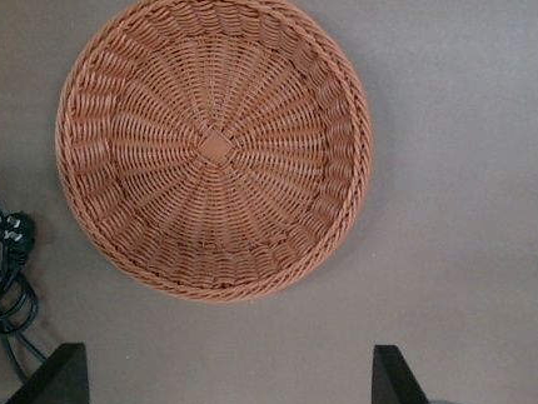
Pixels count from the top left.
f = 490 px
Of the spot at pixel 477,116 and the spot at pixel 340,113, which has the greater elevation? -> spot at pixel 340,113
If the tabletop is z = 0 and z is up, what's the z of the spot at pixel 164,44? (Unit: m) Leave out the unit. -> 0.019
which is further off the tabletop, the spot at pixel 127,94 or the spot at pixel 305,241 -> spot at pixel 305,241
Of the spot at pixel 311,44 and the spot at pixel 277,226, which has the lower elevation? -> spot at pixel 277,226
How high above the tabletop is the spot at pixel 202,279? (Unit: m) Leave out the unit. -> 0.044
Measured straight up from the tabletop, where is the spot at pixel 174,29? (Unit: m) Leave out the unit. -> 0.030
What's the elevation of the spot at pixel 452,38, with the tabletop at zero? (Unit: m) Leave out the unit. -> 0.000
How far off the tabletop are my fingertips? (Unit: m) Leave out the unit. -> 0.349
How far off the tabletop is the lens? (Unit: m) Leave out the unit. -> 0.498
